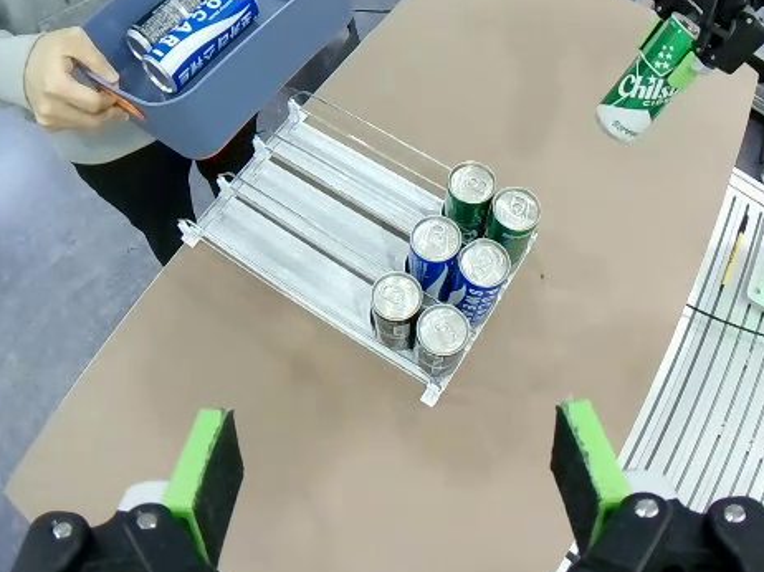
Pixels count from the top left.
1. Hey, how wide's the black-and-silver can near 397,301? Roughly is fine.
5 centimeters
